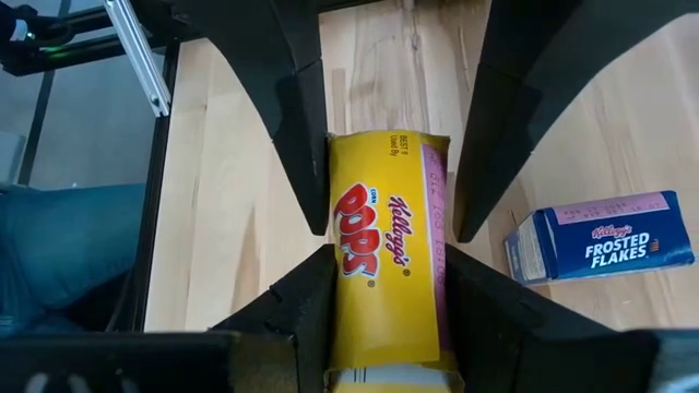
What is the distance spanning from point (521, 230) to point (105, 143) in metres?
1.81

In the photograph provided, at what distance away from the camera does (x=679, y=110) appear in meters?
0.31

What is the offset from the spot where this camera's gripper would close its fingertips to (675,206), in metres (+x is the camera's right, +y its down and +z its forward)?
(0.157, -0.014, 0.075)

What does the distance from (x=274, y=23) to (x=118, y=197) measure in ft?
2.33

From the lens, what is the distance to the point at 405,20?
40.1cm

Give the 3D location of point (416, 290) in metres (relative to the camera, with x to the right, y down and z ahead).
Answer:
(0.014, 0.021, 0.080)

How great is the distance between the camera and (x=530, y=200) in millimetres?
321

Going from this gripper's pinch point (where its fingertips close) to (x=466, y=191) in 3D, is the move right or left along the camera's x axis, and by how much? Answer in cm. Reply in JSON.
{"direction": "right", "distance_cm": 2.2}

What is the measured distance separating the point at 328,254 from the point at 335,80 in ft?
1.12

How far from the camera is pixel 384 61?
15.49 inches

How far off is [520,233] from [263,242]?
24.7 centimetres

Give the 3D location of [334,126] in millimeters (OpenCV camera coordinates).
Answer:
(-23, -78, 387)

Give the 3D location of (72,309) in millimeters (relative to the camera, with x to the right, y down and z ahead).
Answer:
(-580, 229, 717)

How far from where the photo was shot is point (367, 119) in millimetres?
380

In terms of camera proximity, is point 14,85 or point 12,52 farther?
point 14,85

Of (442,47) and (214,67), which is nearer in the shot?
(442,47)

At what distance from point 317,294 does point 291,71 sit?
1.99 inches

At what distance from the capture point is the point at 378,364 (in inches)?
2.98

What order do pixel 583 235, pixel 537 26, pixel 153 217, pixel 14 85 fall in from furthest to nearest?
pixel 14 85 > pixel 153 217 > pixel 583 235 > pixel 537 26

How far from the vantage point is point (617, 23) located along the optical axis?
0.07 metres

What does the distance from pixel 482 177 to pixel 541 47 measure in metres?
0.04

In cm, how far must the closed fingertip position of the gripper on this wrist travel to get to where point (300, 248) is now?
26.2

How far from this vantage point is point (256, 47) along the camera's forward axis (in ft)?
0.26

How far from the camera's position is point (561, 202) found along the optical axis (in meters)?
0.31

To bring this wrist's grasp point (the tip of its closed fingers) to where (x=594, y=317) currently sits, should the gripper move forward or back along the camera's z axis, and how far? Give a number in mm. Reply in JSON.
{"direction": "forward", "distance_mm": 177}

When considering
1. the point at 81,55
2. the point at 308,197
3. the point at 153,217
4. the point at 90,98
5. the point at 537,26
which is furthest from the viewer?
the point at 90,98
